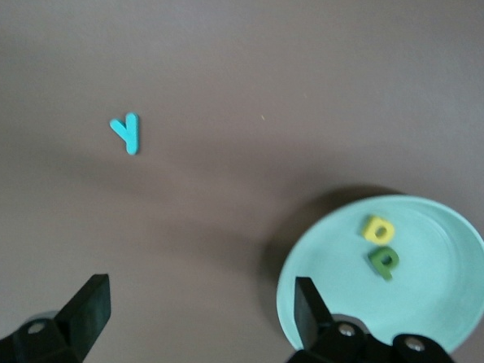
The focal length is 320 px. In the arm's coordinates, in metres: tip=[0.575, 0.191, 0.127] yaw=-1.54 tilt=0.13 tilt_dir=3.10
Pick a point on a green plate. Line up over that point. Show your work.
Green plate: at (419, 298)
Spot straight below the gripper: (213, 197)
Error right in the picture ≈ 0.208 m
Error up in the picture ≈ -0.110 m
Picture right, in the arm's axes = (cos(yaw), sin(yaw)) = (cos(-1.54), sin(-1.54)) = (0.031, -1.000)
Picture up, in the arm's axes = (-sin(yaw), cos(yaw)) = (1.000, 0.031)
Move = error right · picture right + error up · picture up = 0.208 · (0.031, -1.000) + (-0.110) · (1.000, 0.031) = (-0.104, -0.211) m
Goal = tip + move = (0.575, 0.191) + (-0.104, -0.211) = (0.471, -0.020) m
Length of the move = √((-0.104)² + (-0.211)²) = 0.235 m
Lined up already (within 0.02 m)? 0.235 ≥ 0.02, so no
